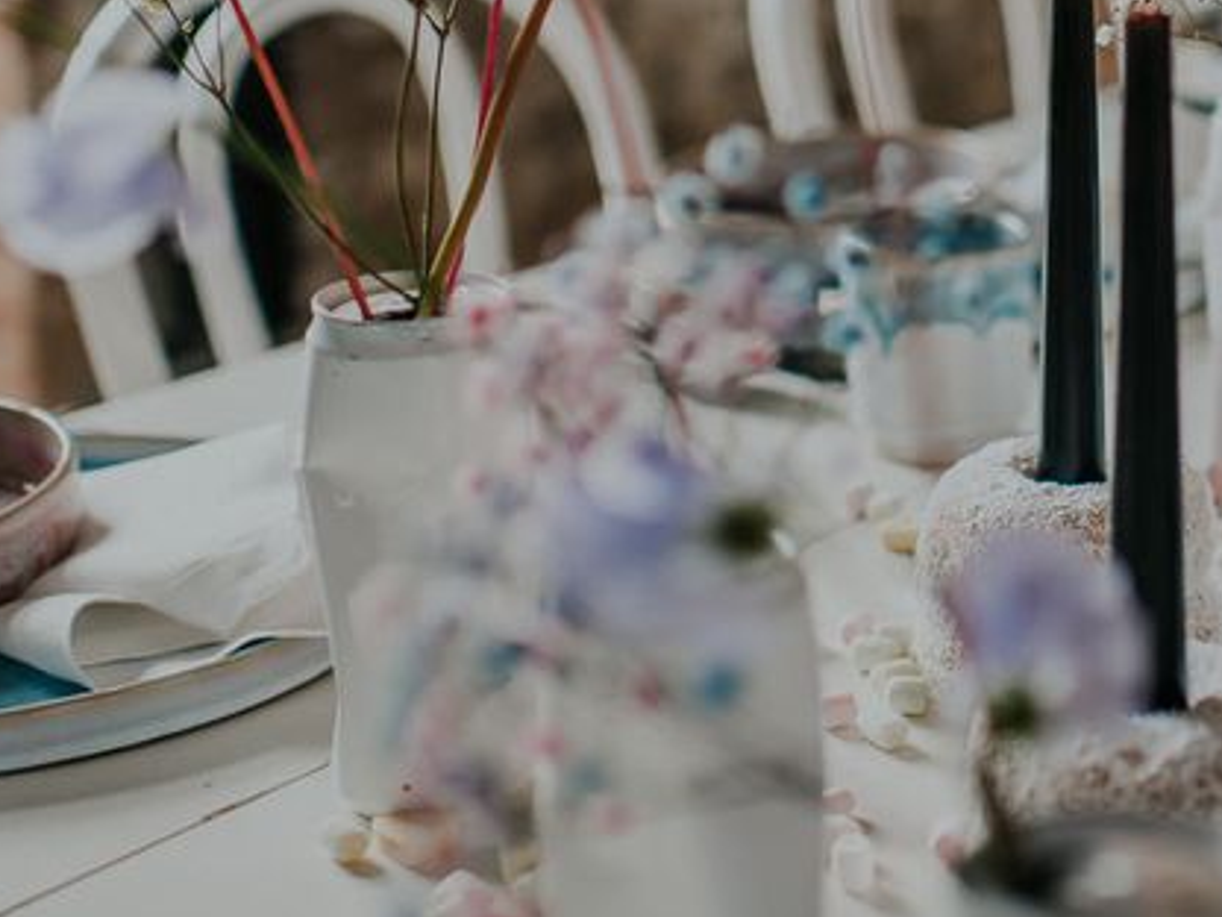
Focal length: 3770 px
Which one is deeper in the image, the white napkin @ column 168, row 568 or the black taper candle @ column 1150, row 354?
Answer: The white napkin.
What would the ribbed white vase @ column 374, row 504 measure tip to tip?
Answer: 5.0 inches.
Length of the black taper candle @ column 1150, row 354 (longest side)?
Answer: 6.3 inches.
